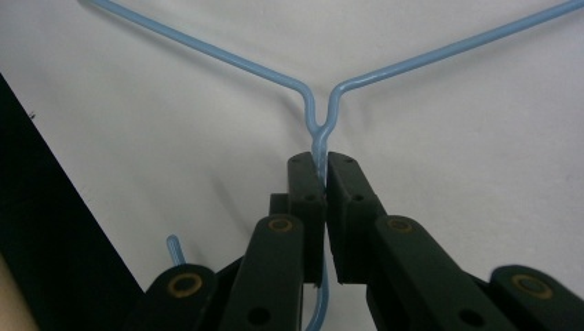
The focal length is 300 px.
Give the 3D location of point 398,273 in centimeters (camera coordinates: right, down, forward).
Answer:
(1.9, 2.0, 5.4)

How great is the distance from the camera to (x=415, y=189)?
0.14 meters

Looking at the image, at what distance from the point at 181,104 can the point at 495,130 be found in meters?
0.15

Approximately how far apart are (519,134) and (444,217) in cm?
4.9

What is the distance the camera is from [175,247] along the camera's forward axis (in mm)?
144

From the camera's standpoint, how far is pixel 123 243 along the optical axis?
14.8cm

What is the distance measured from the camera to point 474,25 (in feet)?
0.44

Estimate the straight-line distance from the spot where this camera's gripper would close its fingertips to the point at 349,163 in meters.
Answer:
0.03

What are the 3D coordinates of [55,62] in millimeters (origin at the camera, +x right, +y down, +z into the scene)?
(-122, -53, 153)

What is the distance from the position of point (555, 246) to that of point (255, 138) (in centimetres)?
14.0

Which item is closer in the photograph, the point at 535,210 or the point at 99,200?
the point at 535,210

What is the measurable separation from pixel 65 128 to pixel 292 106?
117mm

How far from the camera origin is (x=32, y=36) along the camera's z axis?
0.15m

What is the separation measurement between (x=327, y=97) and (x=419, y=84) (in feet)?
0.14

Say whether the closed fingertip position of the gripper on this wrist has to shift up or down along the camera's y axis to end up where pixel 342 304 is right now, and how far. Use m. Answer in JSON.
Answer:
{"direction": "down", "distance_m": 0.057}

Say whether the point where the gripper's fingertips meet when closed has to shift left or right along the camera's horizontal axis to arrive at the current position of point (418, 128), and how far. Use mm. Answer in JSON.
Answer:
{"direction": "right", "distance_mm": 48}

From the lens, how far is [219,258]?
143 millimetres

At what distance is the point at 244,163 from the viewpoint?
143mm

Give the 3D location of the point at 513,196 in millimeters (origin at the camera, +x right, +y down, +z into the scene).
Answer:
(97, 14, 130)

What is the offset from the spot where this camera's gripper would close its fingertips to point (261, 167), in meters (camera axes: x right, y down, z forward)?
(-0.023, -0.005, 0.030)

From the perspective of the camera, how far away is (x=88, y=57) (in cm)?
15.2

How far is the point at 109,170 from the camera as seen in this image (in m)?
0.15

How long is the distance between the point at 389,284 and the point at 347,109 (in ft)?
0.30

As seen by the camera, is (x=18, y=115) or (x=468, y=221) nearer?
(x=468, y=221)
